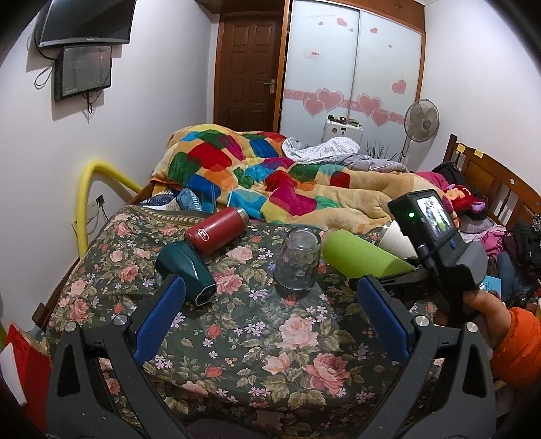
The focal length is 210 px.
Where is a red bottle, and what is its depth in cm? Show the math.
Location: (216, 230)
Edges: (209, 217), (227, 243)
Size in pixels = √((227 - 209)² + (243 - 217)²) = 32 px
Physical size ≈ 5.8 cm
Depth = focal length × physical size / size in pixels = 210 × 5.8 / 32 = 38.1 cm
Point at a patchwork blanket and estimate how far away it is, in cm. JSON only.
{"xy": [247, 168], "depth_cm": 89.6}
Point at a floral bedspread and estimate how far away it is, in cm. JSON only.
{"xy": [290, 365], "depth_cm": 22.4}
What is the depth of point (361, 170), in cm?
83.2
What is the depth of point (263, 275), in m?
0.35
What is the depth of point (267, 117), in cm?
256.1
